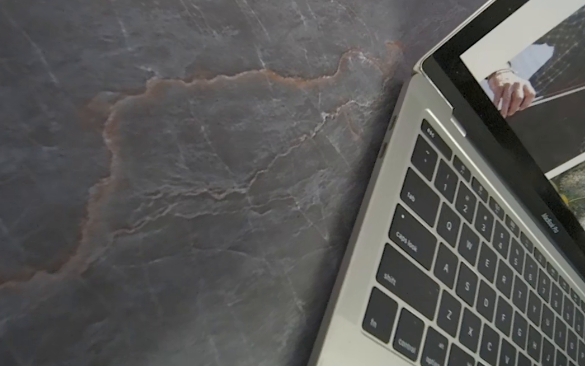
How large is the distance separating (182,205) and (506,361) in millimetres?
193

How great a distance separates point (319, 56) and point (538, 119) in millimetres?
130

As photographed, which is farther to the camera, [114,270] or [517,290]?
[517,290]

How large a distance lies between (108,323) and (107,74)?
0.066m

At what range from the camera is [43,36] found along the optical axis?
0.354 ft

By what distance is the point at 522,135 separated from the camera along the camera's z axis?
0.685 ft

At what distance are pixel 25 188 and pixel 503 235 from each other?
22.8 centimetres

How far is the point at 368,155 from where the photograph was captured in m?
0.170

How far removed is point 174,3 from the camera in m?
0.131

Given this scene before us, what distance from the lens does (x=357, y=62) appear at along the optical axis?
0.575 feet

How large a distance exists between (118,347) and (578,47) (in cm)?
22.2

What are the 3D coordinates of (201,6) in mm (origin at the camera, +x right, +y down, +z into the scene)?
(-31, -57, 136)

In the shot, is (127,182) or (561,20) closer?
(127,182)

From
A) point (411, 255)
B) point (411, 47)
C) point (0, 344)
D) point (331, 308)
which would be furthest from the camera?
point (411, 47)

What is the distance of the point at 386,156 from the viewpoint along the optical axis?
0.542ft

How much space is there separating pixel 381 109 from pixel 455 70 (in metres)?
0.045

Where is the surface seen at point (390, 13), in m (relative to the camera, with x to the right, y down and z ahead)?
(0.052, -0.082, 0.196)

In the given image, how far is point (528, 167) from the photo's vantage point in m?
0.221

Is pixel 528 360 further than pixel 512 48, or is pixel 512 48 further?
pixel 528 360

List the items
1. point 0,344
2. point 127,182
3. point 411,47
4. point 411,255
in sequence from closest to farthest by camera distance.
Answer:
point 0,344 < point 127,182 < point 411,255 < point 411,47

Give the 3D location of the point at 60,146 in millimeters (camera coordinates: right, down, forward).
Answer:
(-61, -9, 105)

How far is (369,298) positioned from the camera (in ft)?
0.490

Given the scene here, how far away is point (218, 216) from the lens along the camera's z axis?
0.411ft
